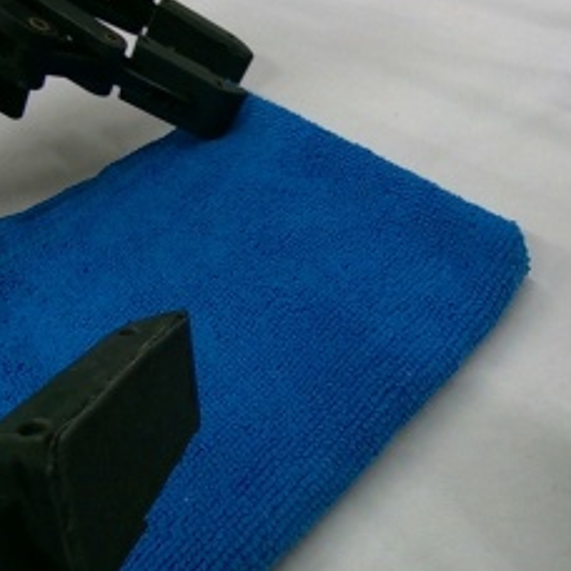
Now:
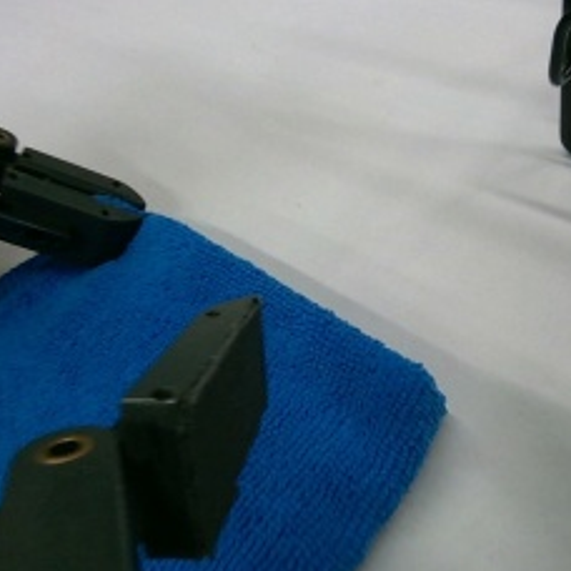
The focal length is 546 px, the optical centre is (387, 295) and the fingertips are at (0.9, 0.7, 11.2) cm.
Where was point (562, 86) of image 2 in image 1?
out of view
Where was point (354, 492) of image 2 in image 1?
[454, 314]
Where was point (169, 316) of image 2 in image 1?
[285, 187]
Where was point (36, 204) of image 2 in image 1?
[162, 67]
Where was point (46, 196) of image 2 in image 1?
[172, 61]
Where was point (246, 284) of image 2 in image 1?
[359, 160]
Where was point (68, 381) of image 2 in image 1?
[200, 232]
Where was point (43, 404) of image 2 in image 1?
[179, 248]
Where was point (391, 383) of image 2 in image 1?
[489, 234]
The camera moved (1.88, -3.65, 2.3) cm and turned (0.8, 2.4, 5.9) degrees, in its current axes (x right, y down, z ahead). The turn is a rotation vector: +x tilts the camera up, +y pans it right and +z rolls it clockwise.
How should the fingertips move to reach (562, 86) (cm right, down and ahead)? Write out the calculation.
Match in image 1: out of view, so can't triangulate
Depth by eye ≈ 16.2 cm
Right of the camera = (x - centre x) · depth / focal length = (562 - 387) · 16.2 / 546 = 5.2 cm
Down from the camera = (y - centre y) · depth / focal length = (86 - 295) · 16.2 / 546 = -6.2 cm
Offset = (right, down, depth) - fingertips = (5.2, -6.2, 16.2) - (0.9, 0.7, 11.2) = (4.3, -6.9, 5.0) cm
Between the fingers? no
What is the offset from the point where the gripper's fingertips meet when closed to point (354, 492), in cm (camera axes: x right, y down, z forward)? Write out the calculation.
Match in image 1: (454, 314)
Lens distortion: small
With the camera's turn undone = (454, 314) rotated by (-0.8, -2.4, -5.9) degrees = (433, 316)
Parallax in y = 316 - 492 = -176 px
Pixels from centre = 316 - 295 = 21 px
Depth = (focal length · move down - pixels from centre · move ahead) / parallax = (546 · (-3.65) - 21 · 2.3) / (-176) = (-1992.9 - 48.3) / (-176) = -2041.2 / (-176) = 11.6 cm
Right of the camera = (x - centre x) · depth / focal length = (354 - 387) · 11.6 / 546 = -0.7 cm
Down from the camera = (y - centre y) · depth / focal length = (492 - 295) · 11.6 / 546 = 4.2 cm
Offset = (right, down, depth) - fingertips = (-0.7, 4.2, 11.6) - (0.9, 0.7, 11.2) = (-1.6, 3.5, 0.4) cm
Between the fingers? no
